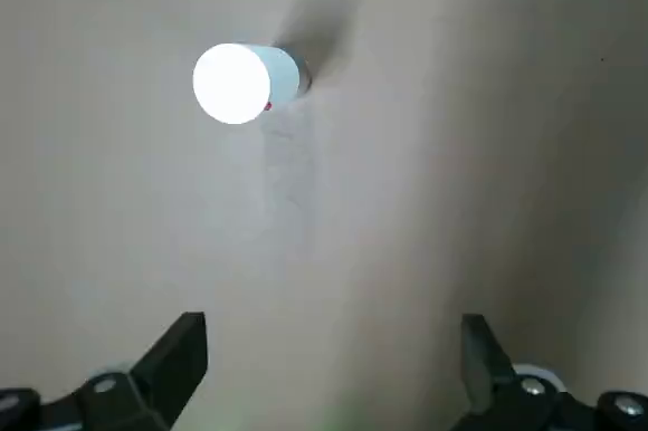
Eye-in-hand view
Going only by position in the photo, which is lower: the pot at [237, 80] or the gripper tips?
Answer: the gripper tips
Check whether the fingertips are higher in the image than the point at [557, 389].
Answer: yes
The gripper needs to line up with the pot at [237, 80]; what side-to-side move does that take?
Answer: 8.6 centimetres left
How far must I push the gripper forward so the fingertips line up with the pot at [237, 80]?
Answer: 17.9 centimetres
